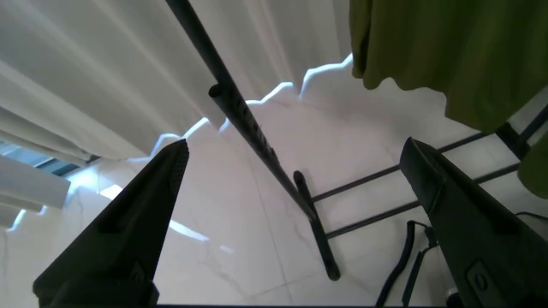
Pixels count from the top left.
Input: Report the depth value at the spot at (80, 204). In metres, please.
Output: 1.41 m.
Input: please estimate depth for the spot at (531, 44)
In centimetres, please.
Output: 40 cm.
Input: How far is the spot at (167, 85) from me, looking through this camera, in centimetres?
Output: 115 cm.
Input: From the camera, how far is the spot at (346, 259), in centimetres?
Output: 94 cm.
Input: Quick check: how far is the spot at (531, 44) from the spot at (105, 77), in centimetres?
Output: 119 cm.
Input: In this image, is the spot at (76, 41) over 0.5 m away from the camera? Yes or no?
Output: Yes.
